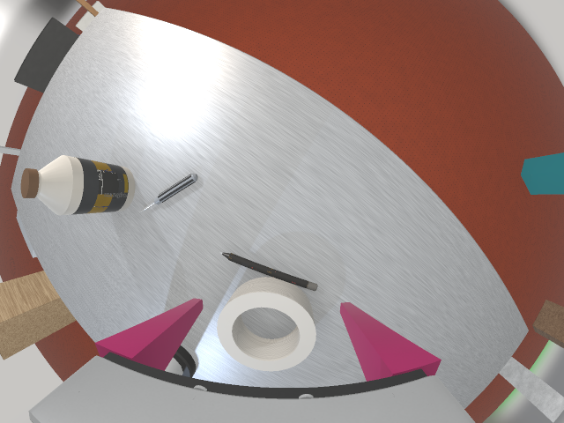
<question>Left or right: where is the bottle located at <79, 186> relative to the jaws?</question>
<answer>left</answer>
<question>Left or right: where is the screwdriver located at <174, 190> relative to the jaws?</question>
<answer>left</answer>
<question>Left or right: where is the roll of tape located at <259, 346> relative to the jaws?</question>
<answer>left</answer>
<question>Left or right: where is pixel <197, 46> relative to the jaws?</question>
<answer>left</answer>
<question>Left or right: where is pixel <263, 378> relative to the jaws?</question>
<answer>left</answer>
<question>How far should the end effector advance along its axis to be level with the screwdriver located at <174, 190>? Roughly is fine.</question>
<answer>0.11m</answer>
